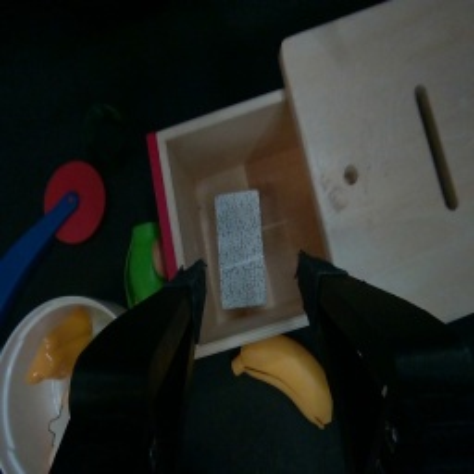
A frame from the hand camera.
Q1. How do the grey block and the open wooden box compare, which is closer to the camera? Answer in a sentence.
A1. Checking the grey block against the open wooden box, the one with less depth is the grey block.

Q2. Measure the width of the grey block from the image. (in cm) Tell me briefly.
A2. The grey block is roughly 3.5 centimeters across.

